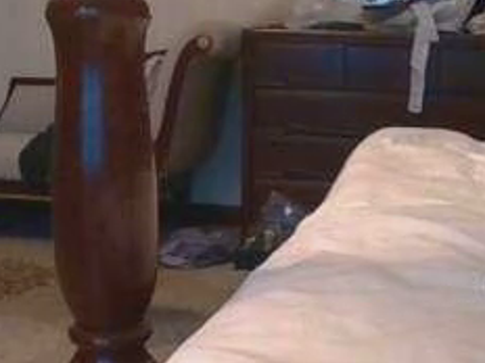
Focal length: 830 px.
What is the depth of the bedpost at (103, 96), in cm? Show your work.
Physical size: about 7.5 cm
Edges: (57, 98), (145, 95)
Size in pixels = sqrt((145 - 57)^2 + (98 - 95)^2) = 88 px
Distance from the camera = focal length * physical size / size in pixels = 830 * 7.5 / 88 = 70.7 cm
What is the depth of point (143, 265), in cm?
76.7
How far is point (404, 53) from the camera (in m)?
3.112
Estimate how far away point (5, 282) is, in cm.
279.8
